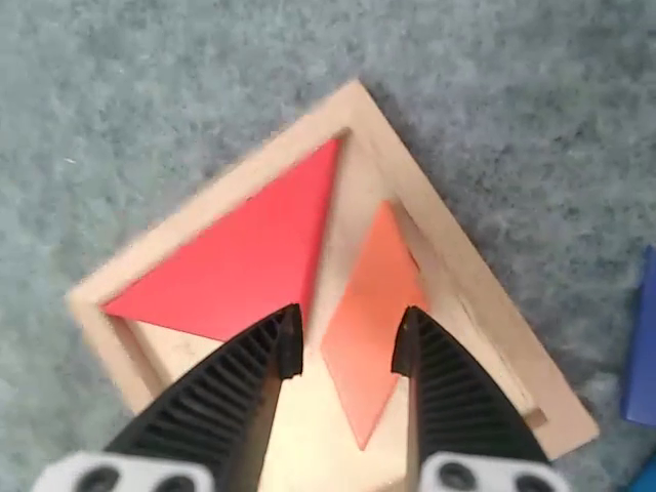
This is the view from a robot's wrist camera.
> Tell me how far it is between the large red triangle seen at (242, 262) and the spot at (574, 313).
My estimate is 9.8 centimetres.
> Tell me how far it is between the spot at (516, 216) and the spot at (495, 185).
My estimate is 1.1 centimetres.
> Tell me how far it is between the spot at (108, 188) and the spot at (364, 200).
My estimate is 9.4 centimetres.
